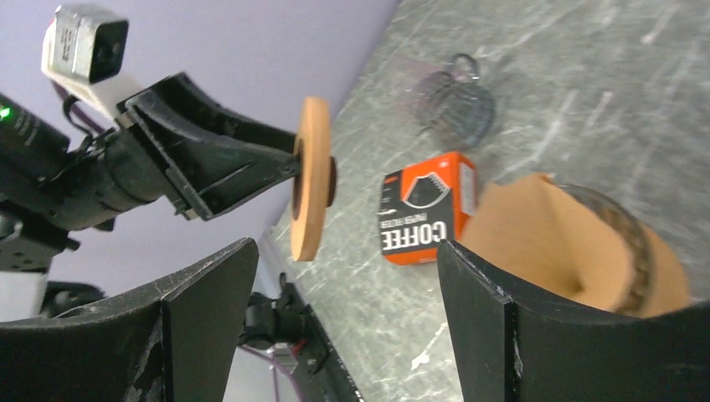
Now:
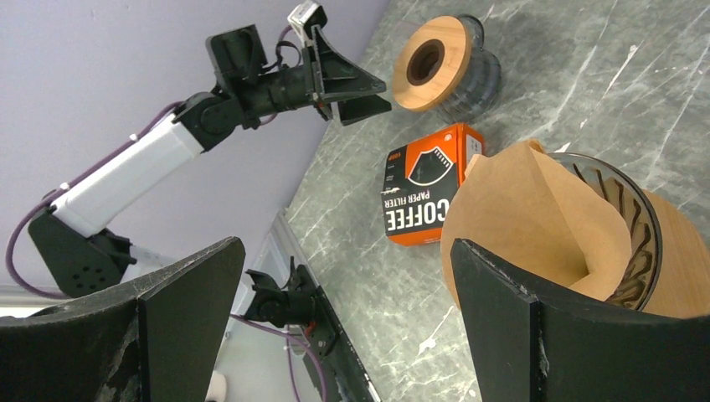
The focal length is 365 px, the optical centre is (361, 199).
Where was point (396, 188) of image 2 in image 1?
[392, 210]
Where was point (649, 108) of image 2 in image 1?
[622, 146]
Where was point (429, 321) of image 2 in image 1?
[421, 337]
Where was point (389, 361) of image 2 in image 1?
[381, 377]
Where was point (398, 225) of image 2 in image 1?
[394, 245]
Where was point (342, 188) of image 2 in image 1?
[333, 207]
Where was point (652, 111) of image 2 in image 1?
[625, 149]
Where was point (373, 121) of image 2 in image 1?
[365, 144]
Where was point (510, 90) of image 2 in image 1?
[499, 124]
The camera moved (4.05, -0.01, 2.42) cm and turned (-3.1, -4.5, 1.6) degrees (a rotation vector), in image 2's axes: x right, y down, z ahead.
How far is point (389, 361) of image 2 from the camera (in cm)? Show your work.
Same point in image 1: (381, 377)
Lens distortion: small
Without the rotation = (381, 377) rotated by (3.1, 4.5, -1.6) degrees = (414, 353)
Parallax in x = 414 - 389 = 25 px
Pixels from centre = 414 - 361 = 53 px
Depth = (focal length * move right - pixels from centre * move ahead) / parallax = (365 * 4.05 - 53 * 2.42) / 25 = (1478.25 - 128.26) / 25 = 1349.99 / 25 = 54.0 cm
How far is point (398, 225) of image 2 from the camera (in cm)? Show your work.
Same point in image 1: (394, 245)
Lens distortion: small
Without the rotation = (394, 245) rotated by (3.1, 4.5, -1.6) degrees = (424, 224)
Parallax in x = 424 - 398 = 26 px
Pixels from centre = 424 - 361 = 63 px
Depth = (focal length * move right - pixels from centre * move ahead) / parallax = (365 * 4.05 - 63 * 2.42) / 26 = (1478.25 - 152.46) / 26 = 1325.79 / 26 = 51.0 cm
